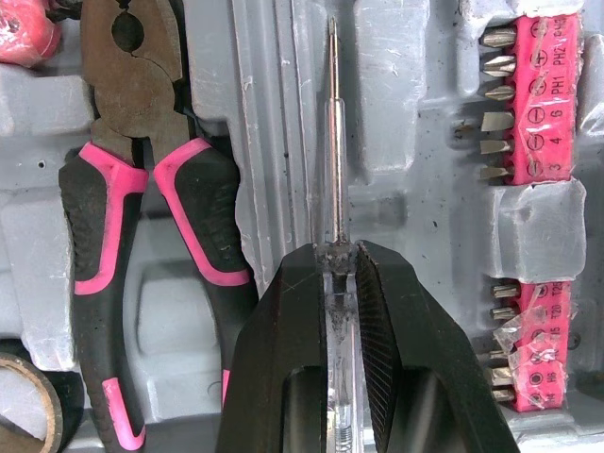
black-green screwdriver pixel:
black-green screwdriver not visible
